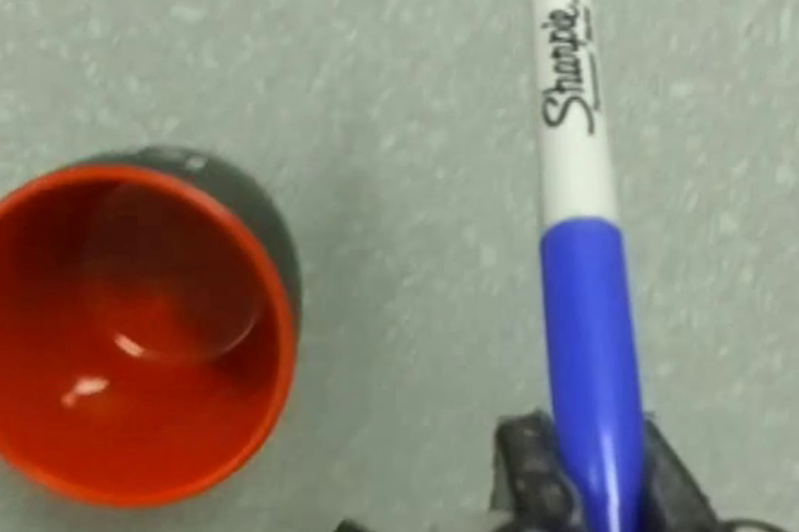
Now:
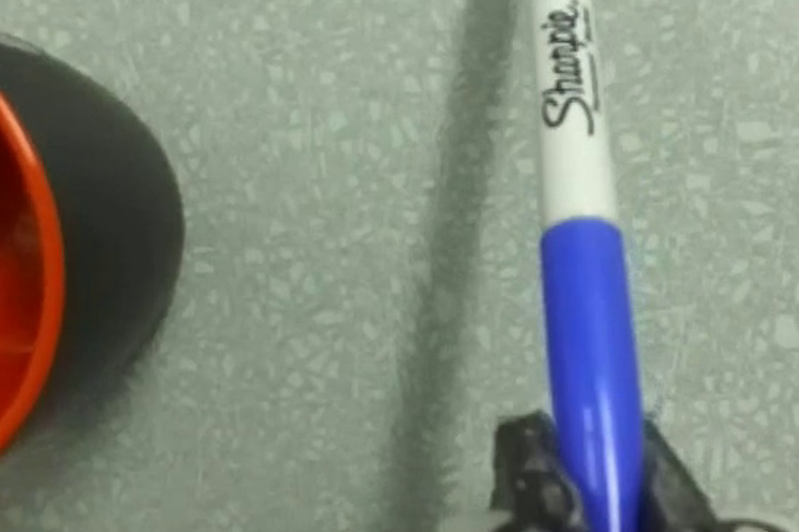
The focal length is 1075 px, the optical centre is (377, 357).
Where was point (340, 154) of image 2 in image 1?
[395, 164]
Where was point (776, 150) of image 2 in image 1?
[700, 99]
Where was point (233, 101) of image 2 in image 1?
[309, 142]
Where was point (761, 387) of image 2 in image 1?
[720, 262]
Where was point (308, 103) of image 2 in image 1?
[365, 132]
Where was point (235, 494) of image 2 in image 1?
[366, 420]
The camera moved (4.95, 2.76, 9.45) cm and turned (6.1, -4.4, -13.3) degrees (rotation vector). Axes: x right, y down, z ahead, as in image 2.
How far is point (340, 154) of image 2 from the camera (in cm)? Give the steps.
Match in image 1: (395, 164)
Lens distortion: small
Without the rotation = (395, 164) rotated by (-6.1, 4.4, 13.3) degrees = (507, 297)
Parallax in x = 507 − 340 = 167 px
Pixels from centre = 507 − 377 = 130 px
Depth = (focal length × move right − pixels from centre × move ahead) ÷ parallax = (1075 × 4.95 − 130 × 9.45) ÷ 167 = (5321.25 − 1228.5) ÷ 167 = 4092.75 ÷ 167 = 24.5 cm
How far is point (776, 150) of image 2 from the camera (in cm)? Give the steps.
Match in image 1: (700, 99)
Lens distortion: small
Without the rotation = (700, 99) rotated by (-6.1, 4.4, 13.3) degrees = (824, 302)
Parallax in y = 302 − 150 = 152 px
Pixels from centre = 302 − 357 = -55 px
Depth = (focal length × move down − pixels from centre × move ahead) ÷ parallax = (1075 × 2.76 − (-55) × 9.45) ÷ 152 = (2967 − (-519.75)) ÷ 152 = 3486.75 ÷ 152 = 22.9 cm
